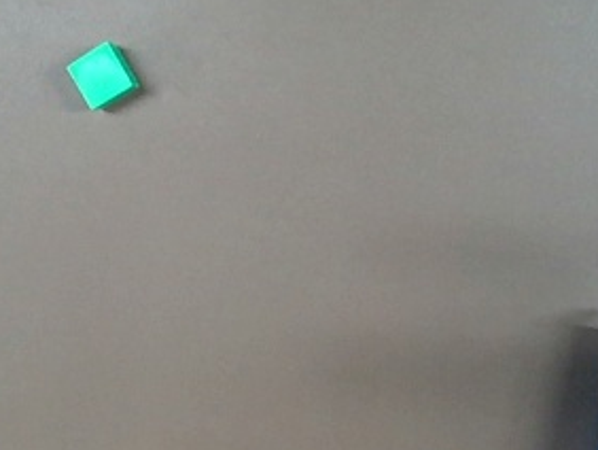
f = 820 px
<question>Give me the range from the camera to the surface at (22, 361).
Options: 442 millimeters | 628 millimeters</question>
<answer>628 millimeters</answer>
<question>Tell me the distance from the camera to the surface at (454, 438).
Options: 339 millimeters | 641 millimeters</question>
<answer>641 millimeters</answer>
<question>Judge whether the surface at (26, 410) lies more than 500 millimeters away from the camera.
Options: No | Yes</question>
<answer>Yes</answer>
<question>How far is the surface at (172, 277) from the surface at (22, 361)?
Options: 85 millimeters | 140 millimeters</question>
<answer>140 millimeters</answer>
<question>How far into the scene is the surface at (331, 26), counting from the camera?
Options: 837 millimeters | 598 millimeters</question>
<answer>598 millimeters</answer>
<question>Checking: how far is the surface at (370, 400) from my camera right now?
Options: 440 millimeters | 637 millimeters</question>
<answer>637 millimeters</answer>
